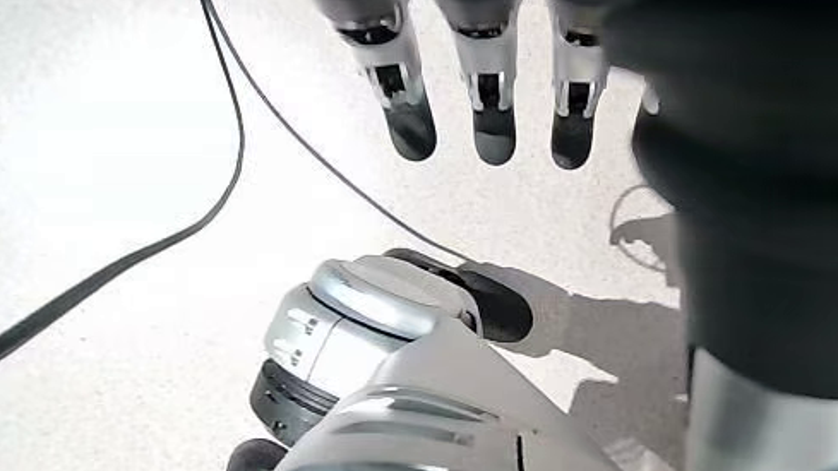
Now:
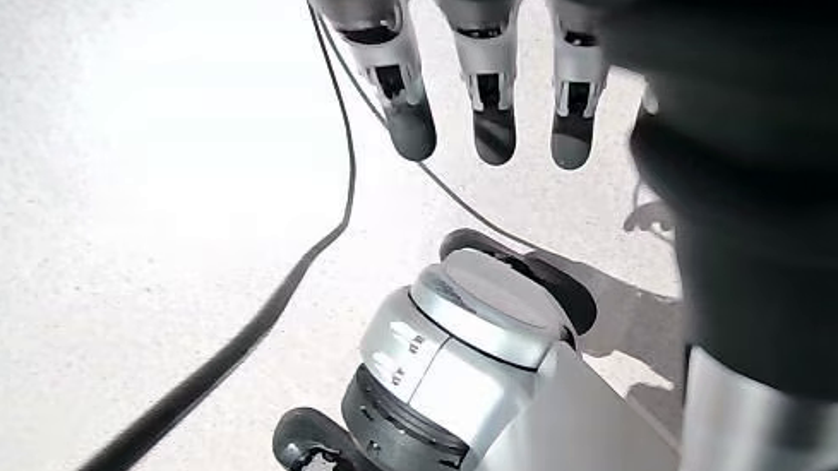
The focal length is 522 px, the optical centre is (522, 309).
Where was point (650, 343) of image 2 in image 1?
[588, 340]
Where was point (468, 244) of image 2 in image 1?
[399, 257]
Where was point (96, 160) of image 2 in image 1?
[23, 215]
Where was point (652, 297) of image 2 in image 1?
[584, 296]
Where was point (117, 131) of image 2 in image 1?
[42, 185]
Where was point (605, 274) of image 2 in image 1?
[538, 280]
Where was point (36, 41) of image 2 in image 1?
out of view
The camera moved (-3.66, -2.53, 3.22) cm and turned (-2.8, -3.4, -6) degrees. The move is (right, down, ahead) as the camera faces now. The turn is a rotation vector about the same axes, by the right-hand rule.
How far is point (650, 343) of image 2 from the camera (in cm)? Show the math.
Same point in image 1: (588, 340)
Lens distortion: small
With the camera's turn undone = (588, 340) rotated by (2.8, 3.4, 6) degrees = (617, 323)
Disparity in x = 617 - 650 = -33 px
Pixels from centre = 617 - 522 = 95 px
Depth = (focal length · move right - pixels from centre · move ahead) / disparity = (522 · (-3.66) - 95 · 3.22) / (-33) = (-1910.52 - 305.9) / (-33) = -2216.42 / (-33) = 67.2 cm
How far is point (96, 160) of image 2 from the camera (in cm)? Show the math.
Same point in image 1: (23, 215)
Lens distortion: too large to triangulate
Estimated depth ≈ 57.5 cm
